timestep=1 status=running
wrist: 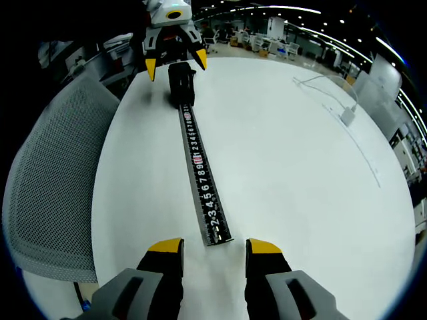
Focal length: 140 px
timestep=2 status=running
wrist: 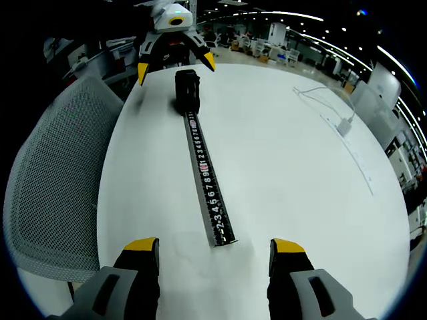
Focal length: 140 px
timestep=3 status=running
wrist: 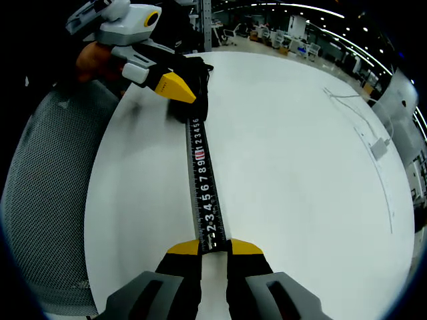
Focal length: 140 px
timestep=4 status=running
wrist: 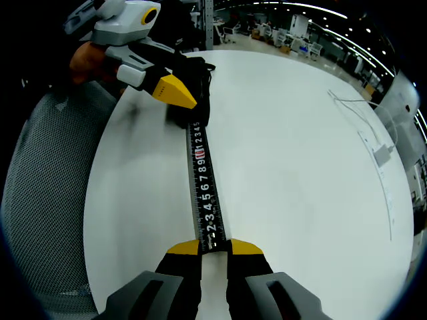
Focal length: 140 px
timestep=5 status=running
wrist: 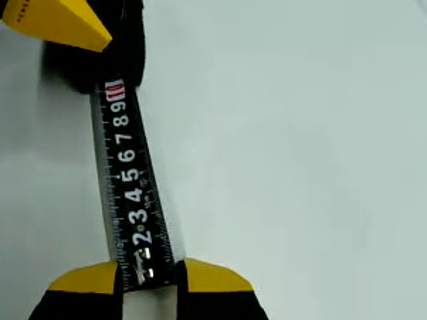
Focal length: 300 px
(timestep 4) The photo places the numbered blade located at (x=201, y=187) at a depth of 12.6 centimetres.
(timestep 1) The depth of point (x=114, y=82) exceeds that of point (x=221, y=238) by 64.2 centimetres.
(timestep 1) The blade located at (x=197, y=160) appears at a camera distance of 17.8 centimetres.
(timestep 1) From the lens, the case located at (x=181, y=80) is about 22.3 centimetres away.
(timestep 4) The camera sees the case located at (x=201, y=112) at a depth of 16.9 centimetres.
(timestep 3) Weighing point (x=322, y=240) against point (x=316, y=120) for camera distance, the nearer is point (x=322, y=240).
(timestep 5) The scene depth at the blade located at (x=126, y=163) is 12.4 centimetres.
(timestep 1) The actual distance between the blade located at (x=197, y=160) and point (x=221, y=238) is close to 9.9 centimetres.
